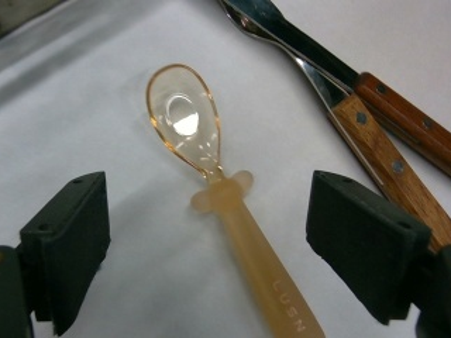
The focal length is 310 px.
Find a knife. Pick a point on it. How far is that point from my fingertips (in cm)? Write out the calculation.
Where the fingertips would meet: at (210, 189), depth ~ 11.4 cm
Knife: at (389, 169), depth ~ 13.4 cm
Forward = object depth - fingertip depth = 13.4 - 11.4 = 2.0 cm
Right of the fingertips ~ 8.1 cm
Down from the fingertips ~ -0.7 cm
Distance = sqrt(forward**2 + right**2 + down**2) = sqrt(2.0**2 + 8.1**2 + (-0.7)**2) = 8.4 cm
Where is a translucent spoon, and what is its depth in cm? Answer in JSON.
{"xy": [181, 106], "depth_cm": 13.7}
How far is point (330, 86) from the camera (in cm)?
13.9
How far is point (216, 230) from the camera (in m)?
0.130
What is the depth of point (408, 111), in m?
0.139
